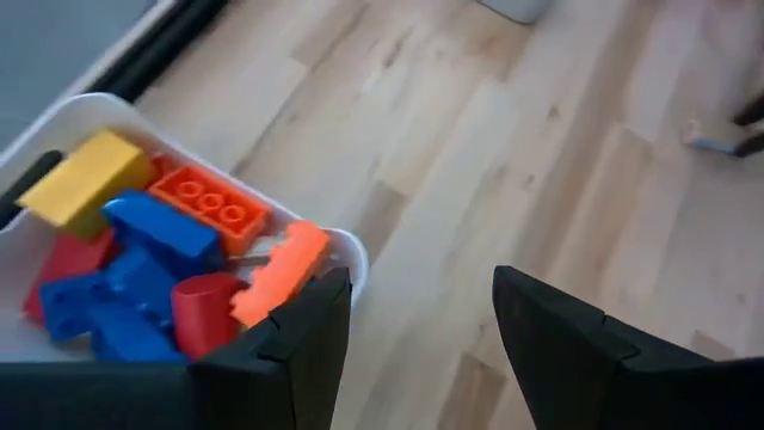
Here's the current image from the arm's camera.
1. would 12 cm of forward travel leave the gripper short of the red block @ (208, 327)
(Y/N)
N
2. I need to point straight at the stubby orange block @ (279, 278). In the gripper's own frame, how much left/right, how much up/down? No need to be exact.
Left by 7 cm / down by 5 cm
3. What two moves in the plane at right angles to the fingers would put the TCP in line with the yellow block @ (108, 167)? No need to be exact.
Left by 17 cm / up by 1 cm
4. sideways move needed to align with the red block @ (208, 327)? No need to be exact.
Left by 10 cm
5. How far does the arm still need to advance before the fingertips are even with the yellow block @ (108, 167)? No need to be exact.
13 cm
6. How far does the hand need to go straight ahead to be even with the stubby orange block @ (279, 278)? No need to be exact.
10 cm
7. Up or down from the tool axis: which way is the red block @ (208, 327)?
Down
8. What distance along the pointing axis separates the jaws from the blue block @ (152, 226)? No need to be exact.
11 cm
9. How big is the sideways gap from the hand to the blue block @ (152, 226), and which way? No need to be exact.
Left by 15 cm
